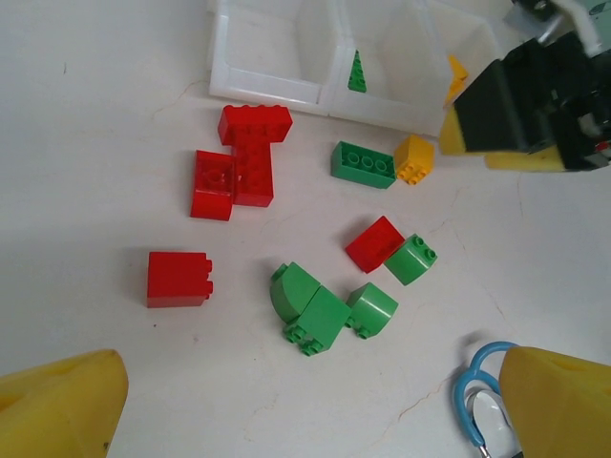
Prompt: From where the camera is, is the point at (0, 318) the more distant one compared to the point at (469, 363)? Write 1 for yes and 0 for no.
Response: 0

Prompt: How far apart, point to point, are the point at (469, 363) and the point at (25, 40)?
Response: ~49.0 centimetres

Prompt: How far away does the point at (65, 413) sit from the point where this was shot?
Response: ~7.3 centimetres

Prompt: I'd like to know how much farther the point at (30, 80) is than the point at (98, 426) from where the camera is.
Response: ~22.1 centimetres

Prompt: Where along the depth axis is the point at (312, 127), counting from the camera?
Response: ~40.2 centimetres

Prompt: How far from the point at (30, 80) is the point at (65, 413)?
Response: ~33.3 centimetres

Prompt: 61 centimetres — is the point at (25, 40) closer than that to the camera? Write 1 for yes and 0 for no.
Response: 1

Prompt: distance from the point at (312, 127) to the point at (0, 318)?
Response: ~30.8 centimetres

